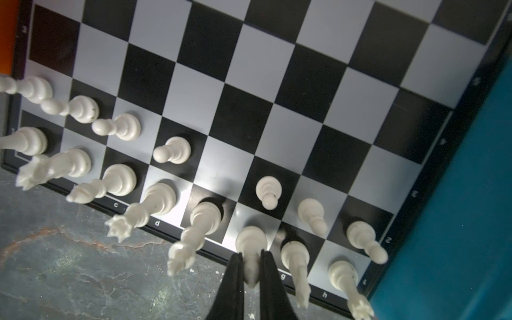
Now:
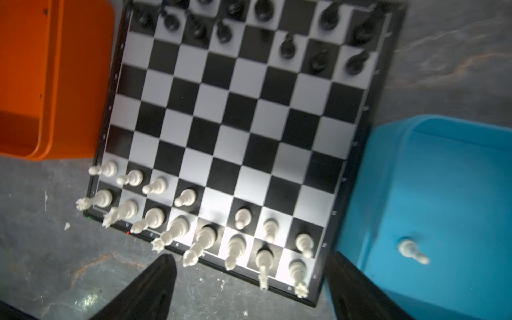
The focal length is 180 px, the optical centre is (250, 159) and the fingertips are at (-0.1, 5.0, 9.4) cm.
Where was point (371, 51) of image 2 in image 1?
out of view
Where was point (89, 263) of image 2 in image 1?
[23, 239]
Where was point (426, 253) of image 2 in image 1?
out of view
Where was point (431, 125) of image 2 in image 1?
out of view
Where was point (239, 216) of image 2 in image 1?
[263, 189]
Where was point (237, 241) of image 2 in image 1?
[257, 233]
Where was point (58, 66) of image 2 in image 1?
out of view
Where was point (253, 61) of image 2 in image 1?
out of view
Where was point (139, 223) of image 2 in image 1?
[86, 186]
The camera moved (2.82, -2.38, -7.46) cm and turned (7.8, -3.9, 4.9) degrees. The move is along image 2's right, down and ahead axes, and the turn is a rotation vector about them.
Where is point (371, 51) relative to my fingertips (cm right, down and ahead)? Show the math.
Same point in image 1: out of view, so can't triangulate
Estimated depth ~ 16.4 cm
Right of the camera ~ 11.1 cm
Down from the camera ~ -9.3 cm
Offset = (right, down, depth) - fingertips = (11.1, -9.3, 16.4) - (-0.1, 5.0, 9.4) = (11.2, -14.3, 7.0) cm
Would closing now pinch that exact spot? no
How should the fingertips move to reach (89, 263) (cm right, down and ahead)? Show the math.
Same point in image 1: (23, 239)
Lens distortion: small
Corrected for the turn = (23, 239) rotated by (-7.8, 3.9, -4.9) degrees = (45, 282)
Shift in x = 45 - 89 = -44 px
Pixels from centre = 45 - 250 = -205 px
Depth = (focal length * move right - pixels from centre * move ahead) / shift = (180 * 2.82 - (-205) * (-7.46)) / (-44) = (507.6 - 1529.3) / (-44) = -1021.7 / (-44) = 23.2 cm
Right of the camera ~ -20.9 cm
Down from the camera ~ 12.7 cm
Offset = (right, down, depth) - fingertips = (-20.9, 12.7, 23.2) - (-0.1, 5.0, 9.4) = (-20.8, 7.7, 13.8) cm
Would closing now pinch that exact spot? no
